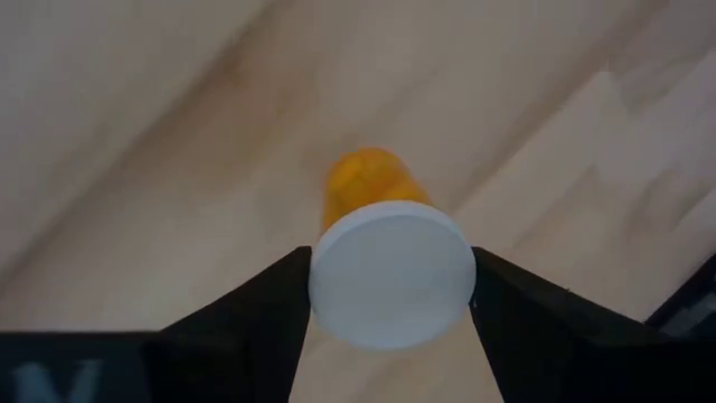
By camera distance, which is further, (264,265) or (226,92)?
(264,265)

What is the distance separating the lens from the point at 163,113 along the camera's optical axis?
6.06 inches

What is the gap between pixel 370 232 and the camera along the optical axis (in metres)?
0.087

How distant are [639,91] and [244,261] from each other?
24.7 cm

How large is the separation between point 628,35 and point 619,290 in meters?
0.173

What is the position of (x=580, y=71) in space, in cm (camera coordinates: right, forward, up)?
(12.2, 20.0, 7.5)

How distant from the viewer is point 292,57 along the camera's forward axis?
16.1 centimetres

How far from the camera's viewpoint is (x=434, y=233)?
8.8 centimetres

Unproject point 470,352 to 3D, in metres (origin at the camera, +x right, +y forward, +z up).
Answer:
(0.074, 0.242, -0.098)

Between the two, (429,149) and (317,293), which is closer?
(317,293)

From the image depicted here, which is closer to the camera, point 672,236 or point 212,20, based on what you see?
point 212,20

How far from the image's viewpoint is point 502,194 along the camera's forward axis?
0.211 metres

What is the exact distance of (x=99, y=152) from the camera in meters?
0.152

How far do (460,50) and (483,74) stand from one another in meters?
0.018

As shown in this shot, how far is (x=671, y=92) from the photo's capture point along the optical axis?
0.221 m

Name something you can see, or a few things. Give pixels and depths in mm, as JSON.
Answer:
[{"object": "orange white-capped bottle", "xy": [386, 252], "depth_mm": 88}]

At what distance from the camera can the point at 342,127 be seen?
17.5 centimetres
